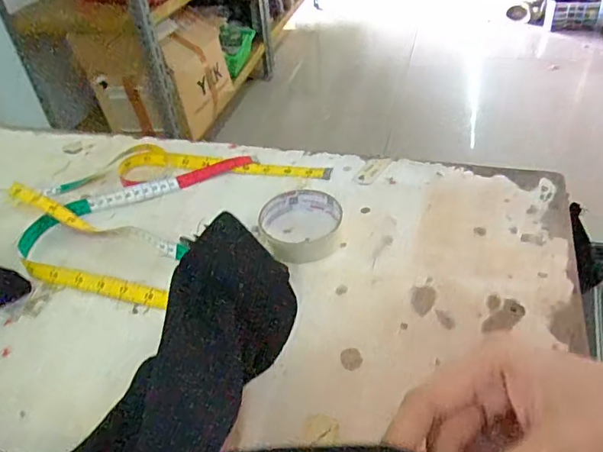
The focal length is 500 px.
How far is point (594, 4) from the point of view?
7.726ft

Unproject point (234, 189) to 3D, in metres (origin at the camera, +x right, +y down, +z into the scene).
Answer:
(-0.074, -0.040, 0.552)

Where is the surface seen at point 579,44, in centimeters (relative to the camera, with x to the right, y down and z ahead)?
(131.3, -85.6, 235.2)

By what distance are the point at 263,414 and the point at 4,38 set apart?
5.390 feet

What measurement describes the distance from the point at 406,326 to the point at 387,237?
0.104 meters

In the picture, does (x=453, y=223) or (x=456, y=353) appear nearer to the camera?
(x=456, y=353)

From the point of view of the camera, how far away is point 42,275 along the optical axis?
471 millimetres

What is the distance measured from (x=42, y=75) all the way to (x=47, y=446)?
1.559 metres

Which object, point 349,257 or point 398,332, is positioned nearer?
point 398,332

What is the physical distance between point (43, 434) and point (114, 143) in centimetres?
39.4

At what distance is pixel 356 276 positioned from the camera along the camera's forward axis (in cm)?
44.3

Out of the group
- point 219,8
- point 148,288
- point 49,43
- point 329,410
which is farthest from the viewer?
point 219,8

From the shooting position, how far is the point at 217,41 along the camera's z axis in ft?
6.195

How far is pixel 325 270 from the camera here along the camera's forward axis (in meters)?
0.453

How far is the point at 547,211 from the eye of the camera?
1.596ft

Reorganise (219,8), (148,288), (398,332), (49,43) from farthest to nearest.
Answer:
(219,8), (49,43), (148,288), (398,332)

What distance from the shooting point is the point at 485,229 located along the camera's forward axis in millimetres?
475

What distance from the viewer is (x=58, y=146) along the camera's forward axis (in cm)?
66.1

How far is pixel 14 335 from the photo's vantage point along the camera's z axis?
1.412ft

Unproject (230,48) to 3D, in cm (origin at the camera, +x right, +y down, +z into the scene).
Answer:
(-29.1, -73.3, 205.7)

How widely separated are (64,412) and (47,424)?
0.013 meters

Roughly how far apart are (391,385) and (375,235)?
0.160m

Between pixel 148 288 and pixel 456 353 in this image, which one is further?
pixel 148 288
